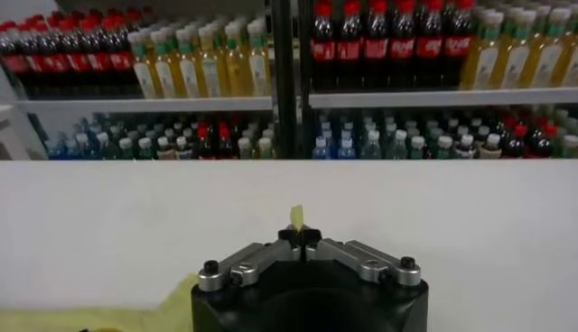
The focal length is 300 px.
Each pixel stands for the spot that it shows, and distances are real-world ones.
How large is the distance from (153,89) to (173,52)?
5.24 inches

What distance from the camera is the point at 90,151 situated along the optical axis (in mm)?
1067

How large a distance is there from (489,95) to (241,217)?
2.631 ft

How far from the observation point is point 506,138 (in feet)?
2.907

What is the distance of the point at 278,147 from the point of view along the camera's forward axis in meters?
0.994

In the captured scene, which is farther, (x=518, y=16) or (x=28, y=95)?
(x=28, y=95)

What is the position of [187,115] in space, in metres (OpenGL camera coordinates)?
(-0.415, 0.216, -1.182)

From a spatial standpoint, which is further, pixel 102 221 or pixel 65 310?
pixel 102 221

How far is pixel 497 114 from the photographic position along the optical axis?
3.230 feet

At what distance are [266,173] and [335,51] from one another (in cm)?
57.2

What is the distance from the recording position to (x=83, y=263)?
0.278 meters

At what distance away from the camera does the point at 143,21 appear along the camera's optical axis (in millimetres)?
984

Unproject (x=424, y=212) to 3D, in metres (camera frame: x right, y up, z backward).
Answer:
(0.139, -0.045, -0.312)

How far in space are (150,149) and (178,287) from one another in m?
0.900

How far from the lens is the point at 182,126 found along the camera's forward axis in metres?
1.129

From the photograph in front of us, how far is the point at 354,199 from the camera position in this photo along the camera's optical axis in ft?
1.104

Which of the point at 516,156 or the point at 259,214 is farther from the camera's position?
the point at 516,156

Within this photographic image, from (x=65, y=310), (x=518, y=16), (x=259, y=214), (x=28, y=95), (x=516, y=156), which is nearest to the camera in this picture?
(x=65, y=310)

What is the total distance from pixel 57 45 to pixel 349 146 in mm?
942

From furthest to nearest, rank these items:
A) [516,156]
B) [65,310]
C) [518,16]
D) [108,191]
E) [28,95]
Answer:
1. [28,95]
2. [516,156]
3. [518,16]
4. [108,191]
5. [65,310]

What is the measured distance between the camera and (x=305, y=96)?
85.5cm

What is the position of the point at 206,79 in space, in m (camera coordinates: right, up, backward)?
(-0.259, 0.270, -0.900)

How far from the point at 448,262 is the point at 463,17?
2.450 ft
